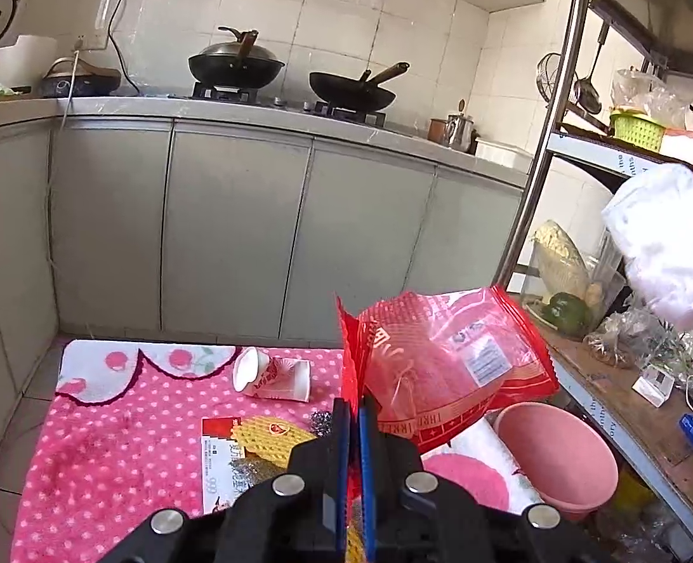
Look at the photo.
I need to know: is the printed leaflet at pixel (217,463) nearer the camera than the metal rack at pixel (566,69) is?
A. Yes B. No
A

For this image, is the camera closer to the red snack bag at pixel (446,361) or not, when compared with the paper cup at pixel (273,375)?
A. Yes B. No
A

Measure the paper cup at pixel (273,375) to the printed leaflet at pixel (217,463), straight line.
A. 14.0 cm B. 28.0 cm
A

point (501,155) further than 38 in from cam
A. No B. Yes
B

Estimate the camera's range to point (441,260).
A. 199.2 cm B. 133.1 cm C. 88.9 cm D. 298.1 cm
B

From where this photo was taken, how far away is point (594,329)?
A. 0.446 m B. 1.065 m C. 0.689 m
C

